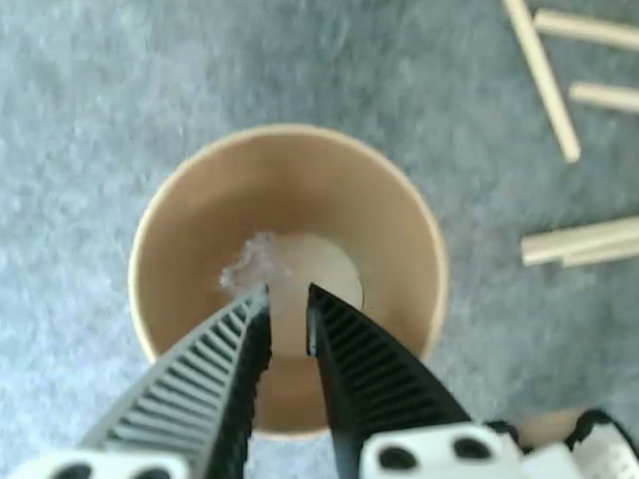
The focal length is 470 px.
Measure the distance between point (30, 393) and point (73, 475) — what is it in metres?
0.203

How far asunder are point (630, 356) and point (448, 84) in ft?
0.552

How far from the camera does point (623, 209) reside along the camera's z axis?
0.658 feet

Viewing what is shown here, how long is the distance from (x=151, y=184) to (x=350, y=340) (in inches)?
4.89

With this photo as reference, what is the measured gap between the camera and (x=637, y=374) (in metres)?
0.240

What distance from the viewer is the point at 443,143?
0.189m

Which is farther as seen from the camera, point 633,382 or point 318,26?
point 633,382

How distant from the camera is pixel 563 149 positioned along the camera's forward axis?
0.620ft

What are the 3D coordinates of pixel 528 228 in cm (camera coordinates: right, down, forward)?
(9.1, -0.5, 20.4)

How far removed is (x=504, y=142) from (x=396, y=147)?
0.142ft

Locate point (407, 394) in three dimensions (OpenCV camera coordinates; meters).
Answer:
(0.017, 0.031, 0.093)

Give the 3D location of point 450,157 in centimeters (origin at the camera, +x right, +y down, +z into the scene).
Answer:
(5.3, -3.4, 19.1)

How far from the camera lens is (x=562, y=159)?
0.629ft

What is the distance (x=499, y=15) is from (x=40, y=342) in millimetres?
243

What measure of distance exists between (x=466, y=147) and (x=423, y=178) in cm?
2.1

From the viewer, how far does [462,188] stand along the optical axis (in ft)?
0.646

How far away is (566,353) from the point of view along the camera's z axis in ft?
0.766

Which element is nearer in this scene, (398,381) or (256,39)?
(398,381)

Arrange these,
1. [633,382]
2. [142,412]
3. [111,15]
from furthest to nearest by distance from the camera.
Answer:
[633,382], [111,15], [142,412]

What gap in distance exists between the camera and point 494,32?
17.3 centimetres

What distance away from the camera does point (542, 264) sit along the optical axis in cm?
21.2

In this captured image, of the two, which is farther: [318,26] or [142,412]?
[318,26]

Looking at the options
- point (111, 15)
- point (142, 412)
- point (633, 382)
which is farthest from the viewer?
point (633, 382)
